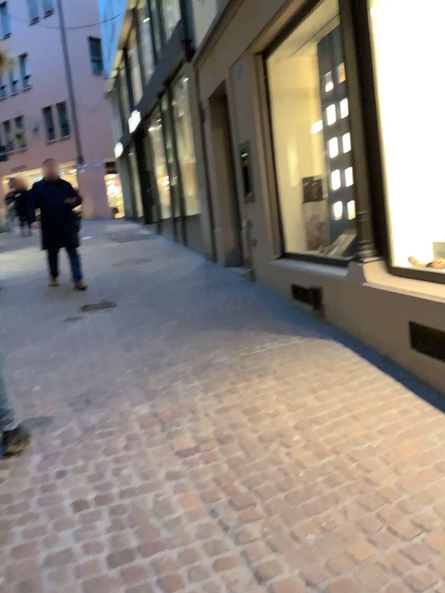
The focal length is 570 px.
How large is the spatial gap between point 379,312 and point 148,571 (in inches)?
87.7

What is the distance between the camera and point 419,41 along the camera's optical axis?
11.8 feet

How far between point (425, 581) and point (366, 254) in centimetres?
248

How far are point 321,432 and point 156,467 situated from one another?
0.82 metres

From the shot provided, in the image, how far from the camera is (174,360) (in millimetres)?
4103

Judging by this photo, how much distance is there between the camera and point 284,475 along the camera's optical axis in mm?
2486

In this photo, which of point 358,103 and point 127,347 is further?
point 127,347

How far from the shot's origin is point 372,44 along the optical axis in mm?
3560

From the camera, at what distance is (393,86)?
3640 millimetres

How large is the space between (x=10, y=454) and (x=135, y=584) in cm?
126

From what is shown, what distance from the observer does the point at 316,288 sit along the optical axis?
4771 millimetres

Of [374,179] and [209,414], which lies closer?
[209,414]

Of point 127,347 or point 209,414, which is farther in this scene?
point 127,347

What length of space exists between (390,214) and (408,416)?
1473mm

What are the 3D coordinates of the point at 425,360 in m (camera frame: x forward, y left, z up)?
(3.15, -1.12, -0.36)

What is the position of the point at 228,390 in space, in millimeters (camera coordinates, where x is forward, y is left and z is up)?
(3476, -35, -572)

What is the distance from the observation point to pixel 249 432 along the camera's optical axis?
2910 mm

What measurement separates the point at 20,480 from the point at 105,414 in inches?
30.3

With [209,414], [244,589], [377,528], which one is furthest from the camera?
[209,414]

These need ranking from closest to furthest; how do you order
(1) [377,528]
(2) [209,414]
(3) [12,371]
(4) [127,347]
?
(1) [377,528]
(2) [209,414]
(3) [12,371]
(4) [127,347]

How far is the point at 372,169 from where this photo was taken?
146 inches

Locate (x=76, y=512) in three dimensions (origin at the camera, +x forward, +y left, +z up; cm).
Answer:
(230, 59, -87)

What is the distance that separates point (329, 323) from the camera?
4.52m
